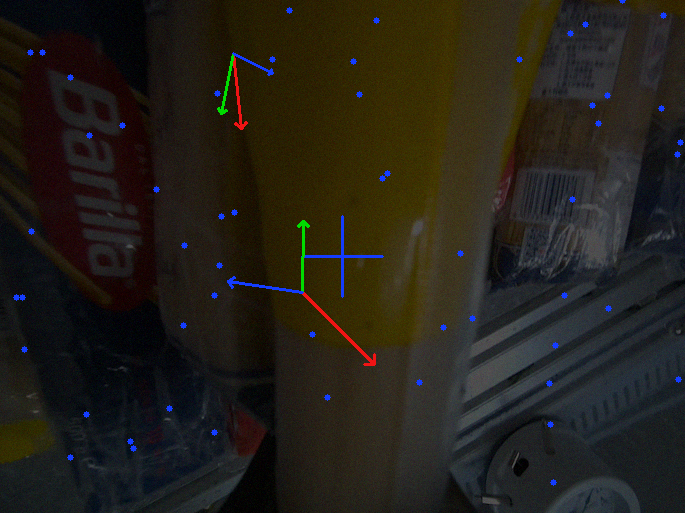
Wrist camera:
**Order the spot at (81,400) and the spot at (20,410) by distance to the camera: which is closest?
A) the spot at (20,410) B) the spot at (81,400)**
B) the spot at (81,400)

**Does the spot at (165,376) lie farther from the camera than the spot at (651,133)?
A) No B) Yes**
A) No

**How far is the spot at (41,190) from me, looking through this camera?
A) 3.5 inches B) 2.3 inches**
A) 3.5 inches

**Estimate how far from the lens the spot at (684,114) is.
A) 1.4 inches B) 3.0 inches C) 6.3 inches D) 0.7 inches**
C) 6.3 inches

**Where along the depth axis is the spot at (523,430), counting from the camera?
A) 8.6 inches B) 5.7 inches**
A) 8.6 inches

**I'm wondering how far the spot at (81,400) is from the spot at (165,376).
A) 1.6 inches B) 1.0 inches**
B) 1.0 inches

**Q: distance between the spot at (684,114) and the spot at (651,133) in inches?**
0.7 inches

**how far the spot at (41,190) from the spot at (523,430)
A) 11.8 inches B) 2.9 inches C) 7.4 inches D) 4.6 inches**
A) 11.8 inches

